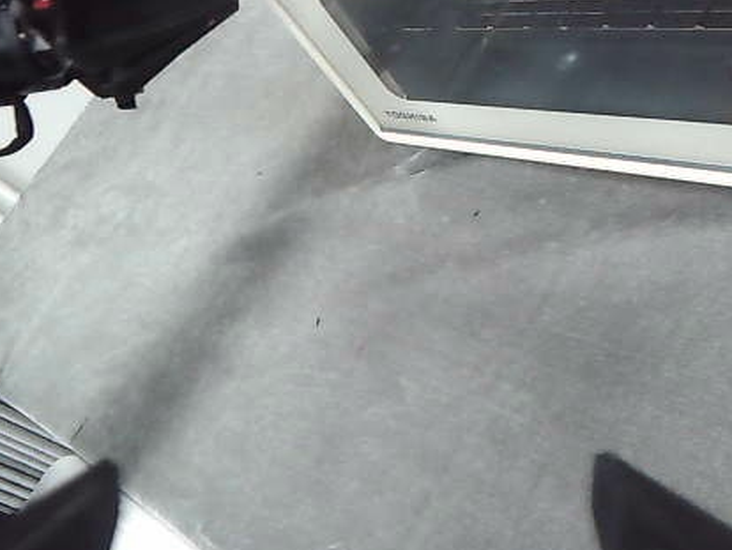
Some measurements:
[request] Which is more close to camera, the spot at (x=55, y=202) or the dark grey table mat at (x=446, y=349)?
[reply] dark grey table mat at (x=446, y=349)
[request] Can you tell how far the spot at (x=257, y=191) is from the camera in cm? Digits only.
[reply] 63.2
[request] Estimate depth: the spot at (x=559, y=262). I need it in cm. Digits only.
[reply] 44.3
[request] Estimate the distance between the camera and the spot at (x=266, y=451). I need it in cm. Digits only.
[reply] 48.5
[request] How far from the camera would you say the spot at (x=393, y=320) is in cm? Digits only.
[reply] 48.6
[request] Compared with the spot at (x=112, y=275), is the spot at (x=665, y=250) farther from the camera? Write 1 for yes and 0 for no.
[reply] 0
